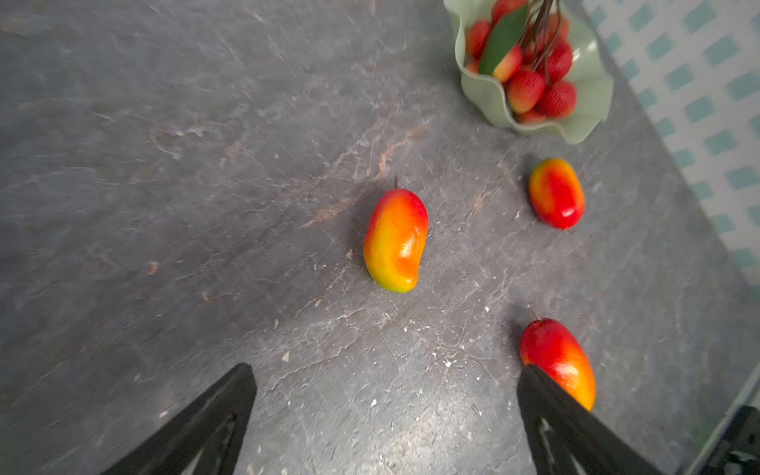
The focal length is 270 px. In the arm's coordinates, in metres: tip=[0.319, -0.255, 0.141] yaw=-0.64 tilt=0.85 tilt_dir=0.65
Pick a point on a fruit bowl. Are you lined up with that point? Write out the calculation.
Fruit bowl: pixel (487, 103)
Where the gripper would land if lowered vertically: (332, 354)
Gap right in the image: about 0.151 m
Gap up in the image: about 0.238 m
Image right, in the arm's axes = (cos(yaw), sin(yaw)) = (cos(-0.64), sin(-0.64)) = (0.802, -0.597)
Image up, in the arm's axes = (-sin(yaw), cos(yaw)) = (0.597, 0.802)
Move = gap right * image right + gap up * image up = 0.151 * (0.802, -0.597) + 0.238 * (0.597, 0.802) = (0.263, 0.101) m
Goal = tip + move = (0.319, -0.255) + (0.263, 0.101) = (0.582, -0.154) m
Length of the move = sqrt(0.263^2 + 0.101^2) = 0.282 m
Lined up (within 0.02 m)? 0.282 >= 0.02, so no
